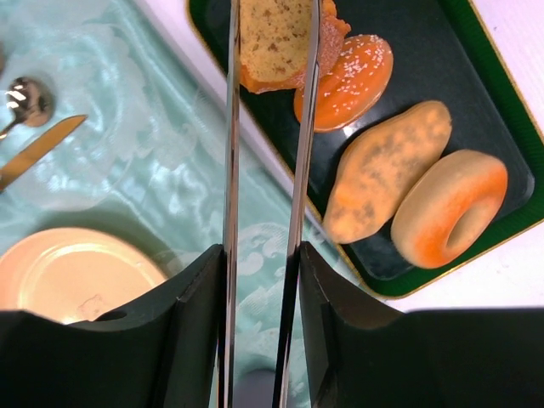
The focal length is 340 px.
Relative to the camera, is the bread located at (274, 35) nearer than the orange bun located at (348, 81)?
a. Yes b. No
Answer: a
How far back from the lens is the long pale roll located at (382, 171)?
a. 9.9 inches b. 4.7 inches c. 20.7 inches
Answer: a
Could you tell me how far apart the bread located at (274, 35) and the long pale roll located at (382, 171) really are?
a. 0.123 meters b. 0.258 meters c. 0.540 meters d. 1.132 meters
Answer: a
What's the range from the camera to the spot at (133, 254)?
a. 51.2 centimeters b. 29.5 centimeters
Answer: b
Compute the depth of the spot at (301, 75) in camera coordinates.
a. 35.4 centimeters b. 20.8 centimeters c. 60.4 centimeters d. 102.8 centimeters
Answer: b
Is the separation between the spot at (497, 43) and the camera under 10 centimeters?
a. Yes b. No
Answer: b
